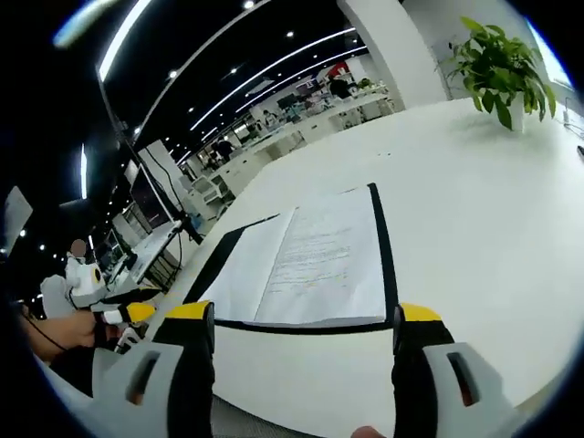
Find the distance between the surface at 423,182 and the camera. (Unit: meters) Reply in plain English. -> That's 0.320 meters.
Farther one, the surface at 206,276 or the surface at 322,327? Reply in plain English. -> Probably the surface at 206,276.
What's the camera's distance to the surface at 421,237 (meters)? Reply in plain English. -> The depth is 0.236 meters.
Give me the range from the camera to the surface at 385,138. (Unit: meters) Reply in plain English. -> Around 0.602 meters.
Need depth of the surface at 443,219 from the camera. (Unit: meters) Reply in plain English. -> Approximately 0.233 meters.
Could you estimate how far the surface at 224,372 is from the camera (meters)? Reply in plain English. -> Its depth is about 0.205 meters.
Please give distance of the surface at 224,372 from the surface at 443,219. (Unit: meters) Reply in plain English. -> It's about 0.402 meters.
